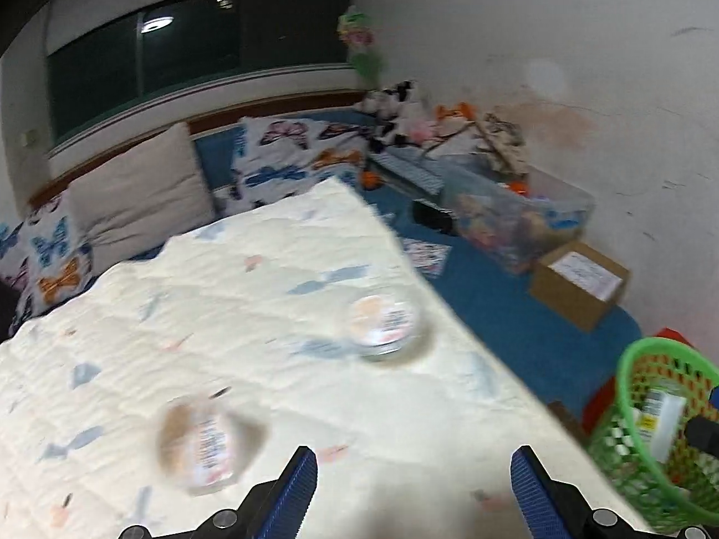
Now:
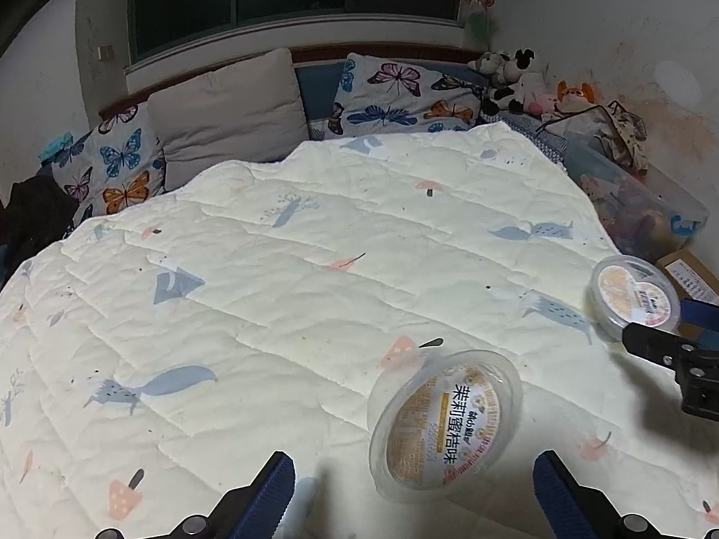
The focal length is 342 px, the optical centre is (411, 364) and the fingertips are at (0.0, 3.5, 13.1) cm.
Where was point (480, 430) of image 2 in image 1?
[227, 445]
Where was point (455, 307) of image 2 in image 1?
[244, 361]
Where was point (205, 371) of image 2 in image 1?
[100, 429]
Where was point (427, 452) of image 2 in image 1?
[192, 461]
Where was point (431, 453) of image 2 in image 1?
[193, 462]
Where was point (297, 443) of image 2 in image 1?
[143, 467]
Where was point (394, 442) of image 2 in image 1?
[165, 455]
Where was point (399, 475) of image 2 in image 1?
[173, 475]
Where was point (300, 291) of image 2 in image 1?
[149, 370]
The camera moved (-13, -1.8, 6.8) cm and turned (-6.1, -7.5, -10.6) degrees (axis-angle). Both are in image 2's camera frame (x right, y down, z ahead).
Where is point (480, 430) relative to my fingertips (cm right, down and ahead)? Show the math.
In image 1: (227, 445)
Lens distortion: too large to triangulate
Depth: about 14.5 cm
Right of the camera = (x - centre x) * depth / focal length = (480 - 411) * 14.5 / 342 = 2.9 cm
Down from the camera = (y - centre y) * depth / focal length = (430 - 364) * 14.5 / 342 = 2.8 cm
Offset = (right, down, depth) - fingertips = (2.9, 2.8, 14.5) - (0.0, 3.5, 13.1) = (2.9, -0.7, 1.4) cm
Between the fingers? no
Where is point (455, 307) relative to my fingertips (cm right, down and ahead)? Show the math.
In image 1: (244, 361)
Lens distortion: too large to triangulate
Depth: about 21.1 cm
Right of the camera = (x - centre x) * depth / focal length = (455 - 411) * 21.1 / 342 = 2.7 cm
Down from the camera = (y - centre y) * depth / focal length = (307 - 364) * 21.1 / 342 = -3.5 cm
Offset = (right, down, depth) - fingertips = (2.7, -3.5, 21.1) - (0.0, 3.5, 13.1) = (2.7, -7.0, 8.0) cm
Between the fingers? no
